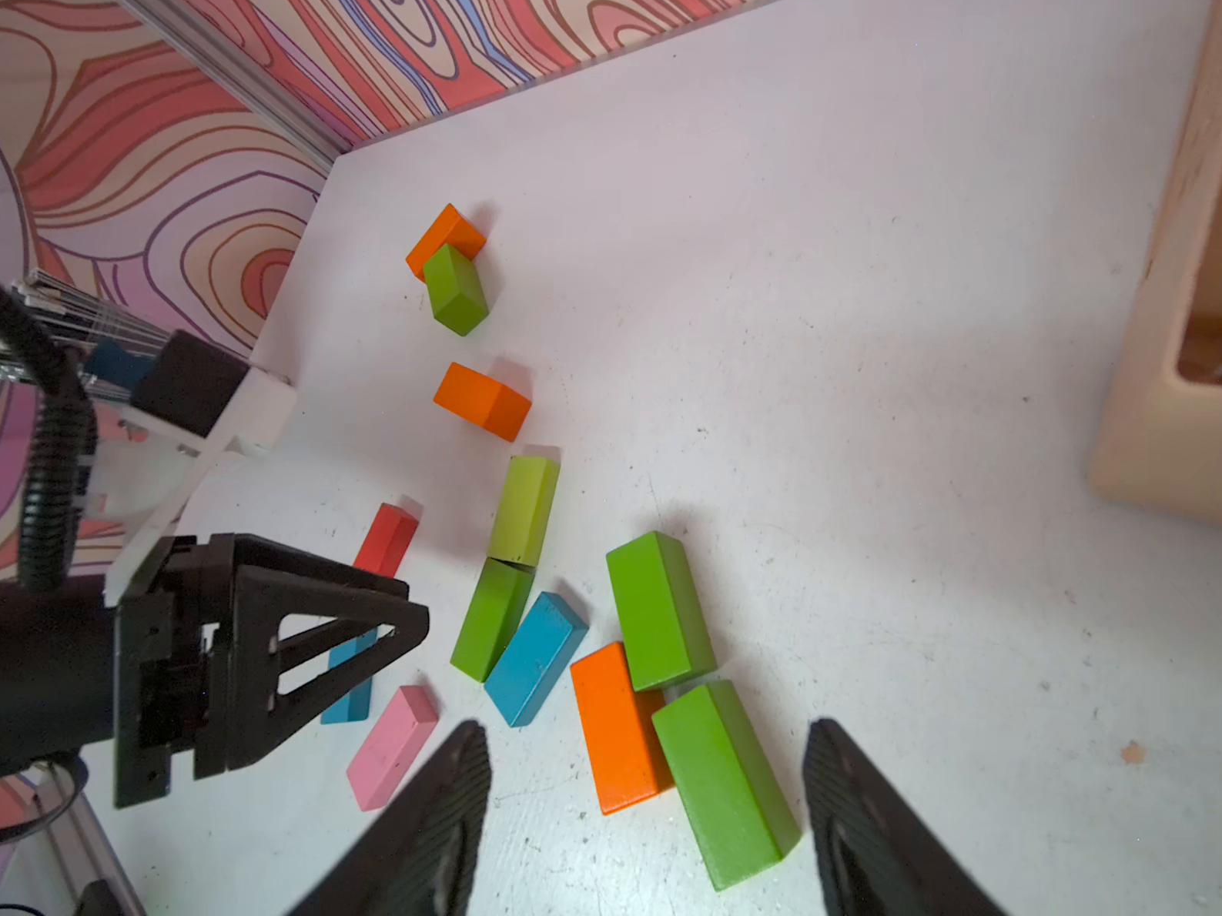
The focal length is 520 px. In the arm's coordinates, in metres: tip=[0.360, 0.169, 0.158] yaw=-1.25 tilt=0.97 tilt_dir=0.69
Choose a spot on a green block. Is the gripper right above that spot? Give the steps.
Green block: pixel (741, 817)
Spot straight below the gripper: (820, 721)
Offset right in the image ≈ -0.027 m
Offset up in the image ≈ -0.030 m
Image right, in the arm's axes = (cos(yaw), sin(yaw)) = (cos(-1.25), sin(-1.25)) = (0.315, -0.949)
Image up, in the arm's axes = (-sin(yaw), cos(yaw)) = (0.949, 0.315)
Move = offset right × image right + offset up × image up = -0.027 × (0.315, -0.949) + (-0.030) × (0.949, 0.315) = (-0.037, 0.016) m
New position = tip + move = (0.360, 0.169) + (-0.037, 0.016) = (0.323, 0.185) m
Distance to move = √((-0.037)² + 0.016²) = 0.040 m
Lined up (within 0.02 m)? 0.040 ≥ 0.02, so no
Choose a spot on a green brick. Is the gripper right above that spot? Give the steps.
Green brick: pixel (504, 583)
Spot straight below the gripper: (820, 721)
Offset right in the image ≈ -0.168 m
Offset up in the image ≈ 0.063 m
Image right, in the arm's axes = (cos(yaw), sin(yaw)) = (cos(-1.25), sin(-1.25)) = (0.315, -0.949)
Image up, in the arm's axes = (-sin(yaw), cos(yaw)) = (0.949, 0.315)
Move = offset right × image right + offset up × image up = -0.168 × (0.315, -0.949) + 0.063 × (0.949, 0.315) = (0.007, 0.179) m
New position = tip + move = (0.360, 0.169) + (0.007, 0.179) = (0.367, 0.348) m
Distance to move = √(0.007² + 0.179²) = 0.179 m
Lined up (within 0.02 m)? 0.179 ≥ 0.02, so no
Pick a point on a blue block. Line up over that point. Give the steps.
Blue block: pixel (546, 641)
Spot straight below the gripper: (820, 721)
Offset right in the image ≈ -0.136 m
Offset up in the image ≈ 0.032 m
Image right, in the arm's axes = (cos(yaw), sin(yaw)) = (cos(-1.25), sin(-1.25)) = (0.315, -0.949)
Image up, in the arm's axes = (-sin(yaw), cos(yaw)) = (0.949, 0.315)
Move = offset right × image right + offset up × image up = -0.136 × (0.315, -0.949) + 0.032 × (0.949, 0.315) = (-0.012, 0.139) m
New position = tip + move = (0.360, 0.169) + (-0.012, 0.139) = (0.348, 0.308) m
Distance to move = √((-0.012)² + 0.139²) = 0.140 m
Lined up to begin with (within 0.02 m)? 0.140 ≥ 0.02, so no
